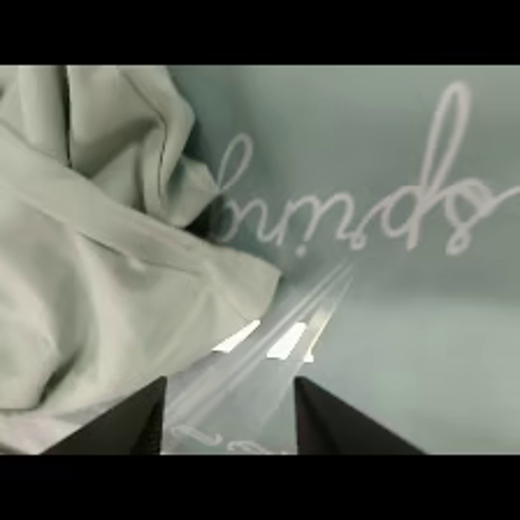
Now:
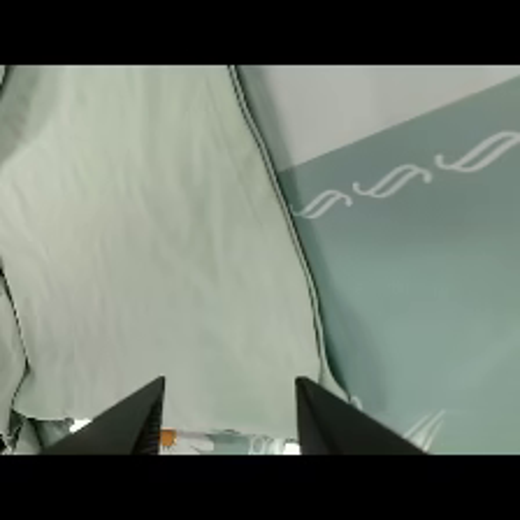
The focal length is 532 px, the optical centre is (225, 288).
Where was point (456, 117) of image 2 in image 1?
out of view
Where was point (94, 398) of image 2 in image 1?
out of view
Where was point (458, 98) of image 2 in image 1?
out of view
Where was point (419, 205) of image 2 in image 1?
out of view
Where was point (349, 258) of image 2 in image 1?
out of view
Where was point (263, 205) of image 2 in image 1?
out of view
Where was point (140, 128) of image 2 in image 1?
out of view
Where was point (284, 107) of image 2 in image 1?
out of view
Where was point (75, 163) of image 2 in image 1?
out of view
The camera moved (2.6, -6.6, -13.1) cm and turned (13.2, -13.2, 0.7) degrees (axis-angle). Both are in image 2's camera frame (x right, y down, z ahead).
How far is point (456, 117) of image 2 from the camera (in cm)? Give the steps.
Same point in image 1: out of view, so can't triangulate
Depth by eye ≈ 18.2 cm
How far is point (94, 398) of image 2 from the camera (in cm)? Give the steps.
Same point in image 1: out of view, so can't triangulate
Depth by eye ≈ 47.1 cm
